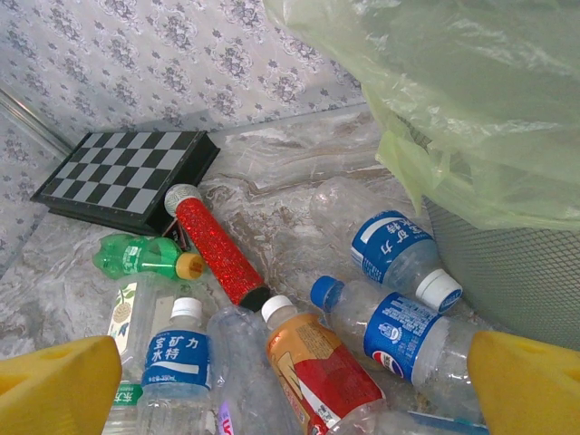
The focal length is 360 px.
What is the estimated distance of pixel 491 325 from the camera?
0.280 metres

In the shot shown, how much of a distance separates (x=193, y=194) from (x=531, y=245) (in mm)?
406

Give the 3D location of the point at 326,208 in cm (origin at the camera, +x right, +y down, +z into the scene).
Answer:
(3.5, -0.9, 35.1)

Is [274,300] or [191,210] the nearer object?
[274,300]

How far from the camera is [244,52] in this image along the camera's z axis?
19.91 inches

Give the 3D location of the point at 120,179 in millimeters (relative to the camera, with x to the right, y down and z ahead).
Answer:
(-279, -62, 574)

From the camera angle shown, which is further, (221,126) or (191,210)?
(221,126)

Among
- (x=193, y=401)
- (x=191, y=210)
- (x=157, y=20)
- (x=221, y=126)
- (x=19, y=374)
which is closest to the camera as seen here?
(x=19, y=374)

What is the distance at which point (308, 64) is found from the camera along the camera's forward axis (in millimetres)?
500

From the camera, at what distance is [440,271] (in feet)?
0.922

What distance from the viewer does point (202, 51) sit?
51.9 cm

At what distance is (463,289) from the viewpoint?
0.909 ft

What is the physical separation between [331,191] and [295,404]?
0.191m

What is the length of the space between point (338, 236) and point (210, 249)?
14.7 centimetres

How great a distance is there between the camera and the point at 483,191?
12.9cm

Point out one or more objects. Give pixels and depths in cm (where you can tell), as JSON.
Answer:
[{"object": "orange-labelled bottle", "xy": [317, 363], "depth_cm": 26.2}, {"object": "pale green liner", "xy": [435, 91]}]

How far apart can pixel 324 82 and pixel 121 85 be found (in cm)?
35.5

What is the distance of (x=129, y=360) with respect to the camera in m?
0.336
